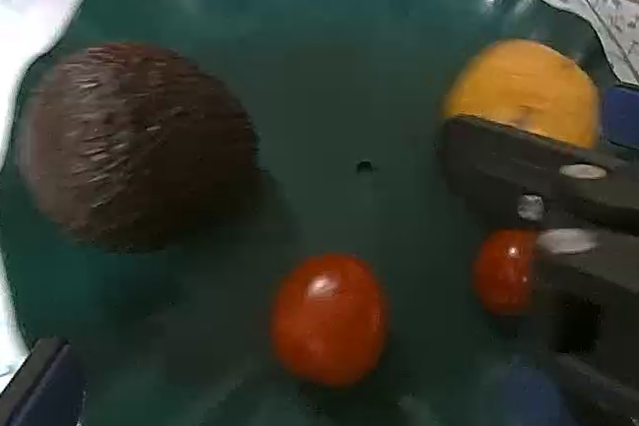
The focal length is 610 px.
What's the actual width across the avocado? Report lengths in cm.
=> 6.8
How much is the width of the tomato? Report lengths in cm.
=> 3.2
